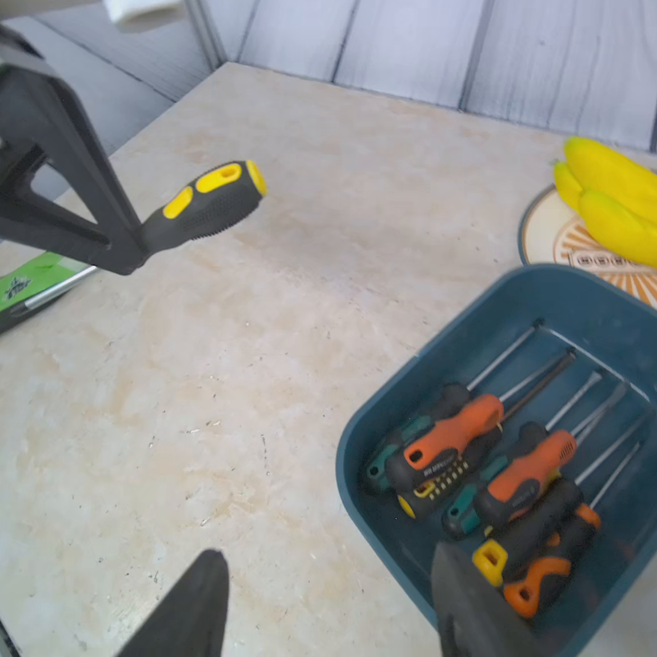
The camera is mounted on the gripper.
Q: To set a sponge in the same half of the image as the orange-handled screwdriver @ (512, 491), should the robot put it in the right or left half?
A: Right.
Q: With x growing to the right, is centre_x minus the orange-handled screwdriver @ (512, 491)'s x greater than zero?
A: No.
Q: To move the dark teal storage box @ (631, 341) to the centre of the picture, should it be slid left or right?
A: Left.
